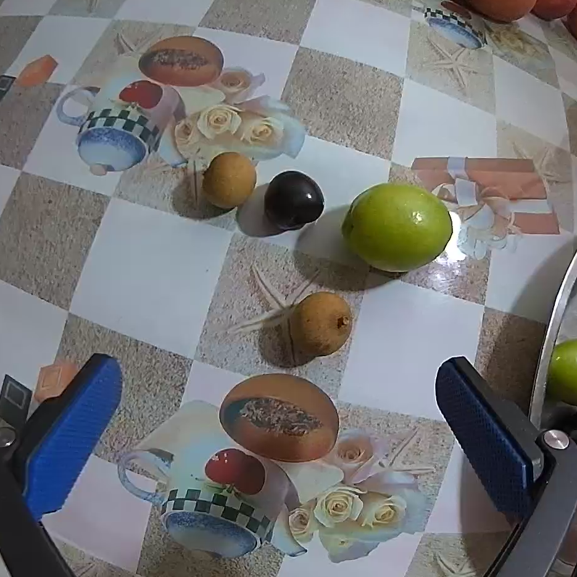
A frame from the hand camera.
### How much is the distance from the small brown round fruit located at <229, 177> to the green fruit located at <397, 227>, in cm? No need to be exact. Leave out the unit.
7

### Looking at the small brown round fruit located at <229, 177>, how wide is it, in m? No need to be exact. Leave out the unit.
0.02

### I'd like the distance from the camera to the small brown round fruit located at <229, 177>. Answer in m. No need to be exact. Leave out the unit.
0.16

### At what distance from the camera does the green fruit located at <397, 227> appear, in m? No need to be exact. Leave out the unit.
0.15

